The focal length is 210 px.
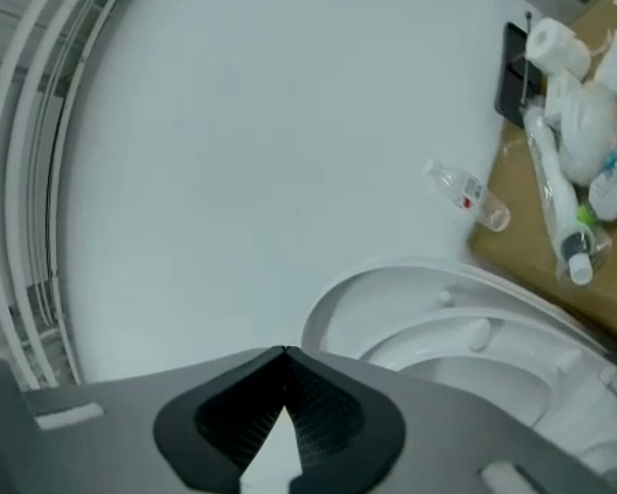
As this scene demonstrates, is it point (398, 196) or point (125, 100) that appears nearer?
point (398, 196)

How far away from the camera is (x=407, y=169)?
0.466 meters

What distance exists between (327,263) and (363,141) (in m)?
0.317

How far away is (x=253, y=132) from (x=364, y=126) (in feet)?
0.957

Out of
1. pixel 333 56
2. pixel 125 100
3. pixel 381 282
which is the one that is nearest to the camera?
pixel 381 282

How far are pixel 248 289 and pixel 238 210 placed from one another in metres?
0.229

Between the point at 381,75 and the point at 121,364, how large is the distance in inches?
65.61

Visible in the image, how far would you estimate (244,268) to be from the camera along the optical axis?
22.45 inches

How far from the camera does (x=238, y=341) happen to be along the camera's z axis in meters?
0.607

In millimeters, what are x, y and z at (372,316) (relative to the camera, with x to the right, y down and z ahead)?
(101, 108, 308)

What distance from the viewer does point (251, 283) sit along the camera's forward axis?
57.2 centimetres

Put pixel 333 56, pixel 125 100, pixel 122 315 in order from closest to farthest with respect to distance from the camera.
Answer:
pixel 333 56 → pixel 125 100 → pixel 122 315

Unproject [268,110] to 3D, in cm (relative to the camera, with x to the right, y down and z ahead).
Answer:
(-10.2, -37.1, 49.3)

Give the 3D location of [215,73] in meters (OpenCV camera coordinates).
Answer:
(-0.280, -0.545, 0.493)

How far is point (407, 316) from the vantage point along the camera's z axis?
288 millimetres

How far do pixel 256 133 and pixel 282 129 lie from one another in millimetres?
74

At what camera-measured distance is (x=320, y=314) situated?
33.4 cm

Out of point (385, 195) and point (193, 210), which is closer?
point (385, 195)

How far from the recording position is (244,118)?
50.7 cm

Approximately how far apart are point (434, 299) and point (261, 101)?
0.604 metres

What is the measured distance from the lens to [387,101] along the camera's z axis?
0.442 metres

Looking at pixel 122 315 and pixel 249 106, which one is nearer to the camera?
pixel 249 106

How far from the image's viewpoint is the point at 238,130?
0.516 metres
